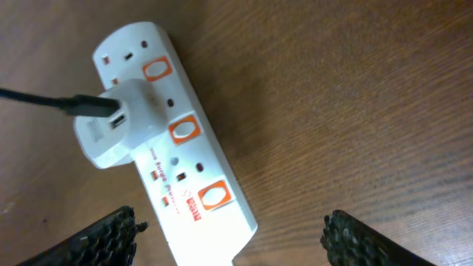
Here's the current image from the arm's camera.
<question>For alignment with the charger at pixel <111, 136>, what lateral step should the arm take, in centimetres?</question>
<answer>8.5 centimetres left.</answer>
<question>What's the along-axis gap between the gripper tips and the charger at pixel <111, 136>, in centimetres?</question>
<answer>Roughly 7.6 centimetres.</answer>
